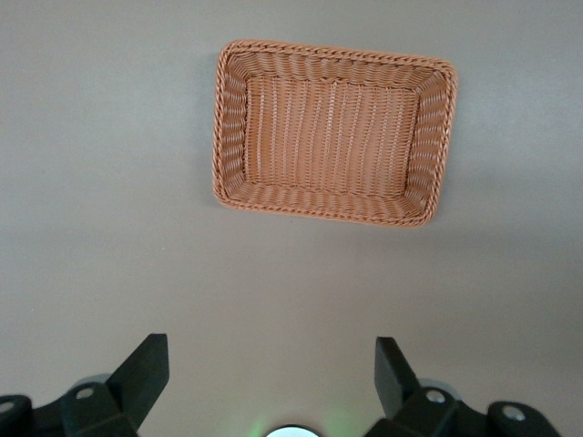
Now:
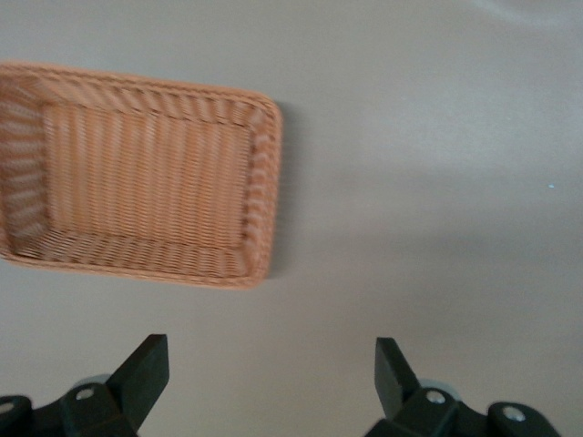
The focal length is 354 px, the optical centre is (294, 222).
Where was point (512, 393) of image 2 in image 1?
out of view
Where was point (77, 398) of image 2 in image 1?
on the gripper
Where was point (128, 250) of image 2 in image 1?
[309, 197]
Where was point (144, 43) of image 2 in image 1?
[330, 21]
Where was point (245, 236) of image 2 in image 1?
[408, 186]
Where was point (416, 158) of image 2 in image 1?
[563, 115]
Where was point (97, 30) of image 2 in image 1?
[292, 13]
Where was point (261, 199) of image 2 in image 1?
[432, 151]
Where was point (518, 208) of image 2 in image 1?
out of view
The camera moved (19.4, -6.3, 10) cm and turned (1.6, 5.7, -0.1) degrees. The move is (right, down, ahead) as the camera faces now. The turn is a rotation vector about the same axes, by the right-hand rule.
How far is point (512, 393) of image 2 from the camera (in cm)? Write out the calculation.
Same point in image 1: out of view, so can't triangulate
Depth ~ 57.3 cm
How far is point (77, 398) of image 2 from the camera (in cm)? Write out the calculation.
Same point in image 1: it moves with the camera, so can't triangulate
Depth ~ 10.3 cm
